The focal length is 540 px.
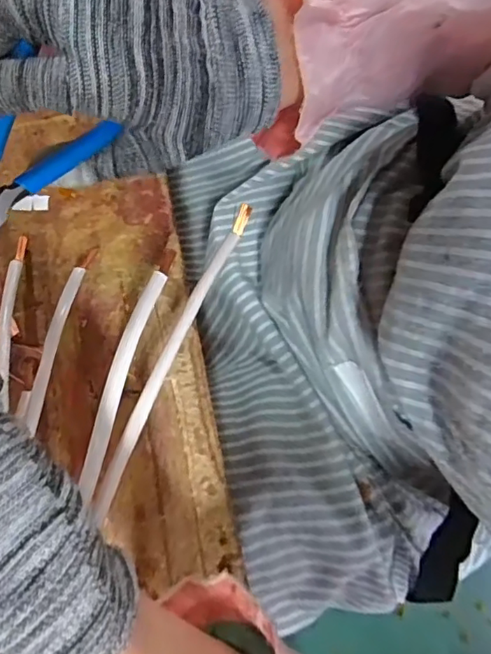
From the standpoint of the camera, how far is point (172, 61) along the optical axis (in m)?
0.18

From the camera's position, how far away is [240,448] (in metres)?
0.44

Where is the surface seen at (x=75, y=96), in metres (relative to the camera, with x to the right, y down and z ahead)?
(-0.062, -0.083, 0.173)

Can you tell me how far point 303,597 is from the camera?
0.44m

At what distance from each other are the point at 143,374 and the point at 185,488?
60mm

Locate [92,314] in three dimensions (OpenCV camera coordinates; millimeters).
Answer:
(-89, -10, 303)

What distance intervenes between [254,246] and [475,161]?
0.793 feet

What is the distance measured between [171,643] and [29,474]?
0.09m

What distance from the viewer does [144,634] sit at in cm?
22.8

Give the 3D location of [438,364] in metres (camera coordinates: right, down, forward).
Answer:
(0.086, 0.009, 0.297)

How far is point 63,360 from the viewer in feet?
0.99

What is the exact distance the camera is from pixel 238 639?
0.28 metres

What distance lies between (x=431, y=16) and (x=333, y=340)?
0.22m

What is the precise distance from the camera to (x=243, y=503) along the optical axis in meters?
0.42

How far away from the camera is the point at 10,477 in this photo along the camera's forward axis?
0.597ft

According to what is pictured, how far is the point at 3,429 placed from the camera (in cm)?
18.8

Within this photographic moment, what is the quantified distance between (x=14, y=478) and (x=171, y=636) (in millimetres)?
98
